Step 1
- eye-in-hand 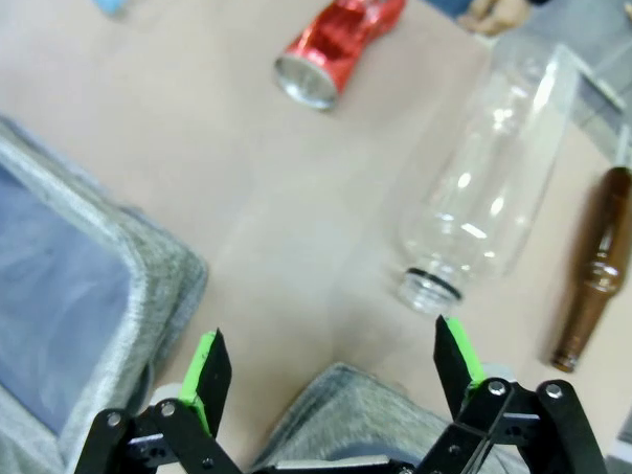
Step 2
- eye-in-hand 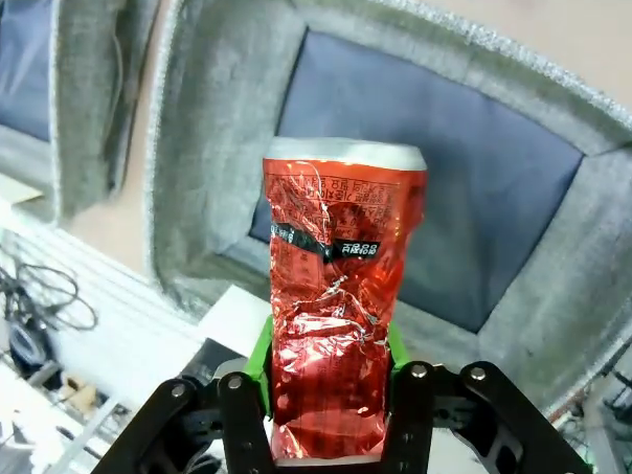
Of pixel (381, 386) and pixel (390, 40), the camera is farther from pixel (390, 40).
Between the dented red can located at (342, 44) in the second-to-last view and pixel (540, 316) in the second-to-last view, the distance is 26.9 cm.
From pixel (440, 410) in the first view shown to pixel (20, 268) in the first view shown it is 35.0 cm.
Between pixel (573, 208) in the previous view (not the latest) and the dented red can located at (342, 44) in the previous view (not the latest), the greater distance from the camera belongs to pixel (573, 208) in the previous view (not the latest).
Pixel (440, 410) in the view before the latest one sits 26.5 cm from the camera.
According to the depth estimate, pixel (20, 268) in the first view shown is 23.9 cm from the camera.
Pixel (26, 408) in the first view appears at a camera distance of 22.5 cm.
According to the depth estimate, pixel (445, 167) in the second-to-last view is 28.9 cm from the camera.
